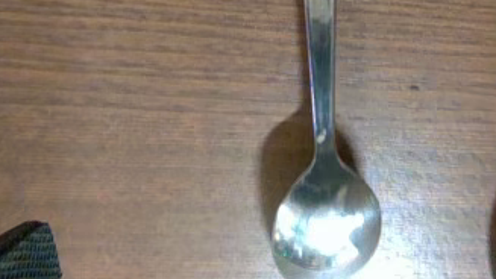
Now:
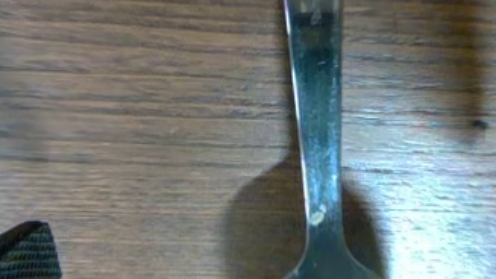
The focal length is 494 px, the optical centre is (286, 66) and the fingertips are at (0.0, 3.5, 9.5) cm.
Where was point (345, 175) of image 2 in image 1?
[337, 120]
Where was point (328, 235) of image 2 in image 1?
[328, 150]
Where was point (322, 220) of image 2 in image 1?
[324, 140]
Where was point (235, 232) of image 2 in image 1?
[267, 160]
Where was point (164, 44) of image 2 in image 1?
[232, 37]
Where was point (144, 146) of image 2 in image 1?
[216, 100]
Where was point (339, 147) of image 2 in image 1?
[333, 97]
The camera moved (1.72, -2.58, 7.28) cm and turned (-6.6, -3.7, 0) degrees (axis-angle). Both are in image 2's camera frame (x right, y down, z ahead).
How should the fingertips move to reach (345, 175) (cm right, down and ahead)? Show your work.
Match in image 1: (337, 120)
Lens distortion: small
With the camera's turn undone = (337, 120) rotated by (6.6, 3.7, 0) degrees = (369, 63)
Shift in y = 63 - 175 = -112 px
Pixels from centre = 63 - 66 = -3 px
Depth = (focal length * move down - pixels from centre * move ahead) / shift = (494 * (-2.58) - (-3) * 7.28) / (-112) = (-1274.52 - (-21.84)) / (-112) = -1252.68 / (-112) = 11.2 cm
Right of the camera = (x - centre x) * depth / focal length = (345 - 286) * 11.2 / 494 = 1.3 cm
Down from the camera = (y - centre y) * depth / focal length = (175 - 66) * 11.2 / 494 = 2.5 cm
From the fingertips = (right, down, depth) - fingertips = (1.3, 2.5, 11.2) - (0.0, 3.5, 9.5) = (1.3, -1.0, 1.7) cm
If I closed now, would that point be between the fingertips? no
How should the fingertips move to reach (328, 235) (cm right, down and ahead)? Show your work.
Match in image 1: (328, 150)
Lens distortion: small
With the camera's turn undone = (328, 150) rotated by (6.6, 3.7, 0) degrees = (360, 93)
Shift in y = 93 - 235 = -142 px
Pixels from centre = 93 - 66 = 27 px
Depth = (focal length * move down - pixels from centre * move ahead) / shift = (494 * (-2.58) - 27 * 7.28) / (-142) = (-1274.52 - 196.56) / (-142) = -1471.08 / (-142) = 10.4 cm
Right of the camera = (x - centre x) * depth / focal length = (328 - 286) * 10.4 / 494 = 0.9 cm
Down from the camera = (y - centre y) * depth / focal length = (235 - 66) * 10.4 / 494 = 3.6 cm
From the fingertips = (right, down, depth) - fingertips = (0.9, 3.6, 10.4) - (0.0, 3.5, 9.5) = (0.9, 0.1, 0.9) cm
If I closed now, would that point be between the fingertips? maybe
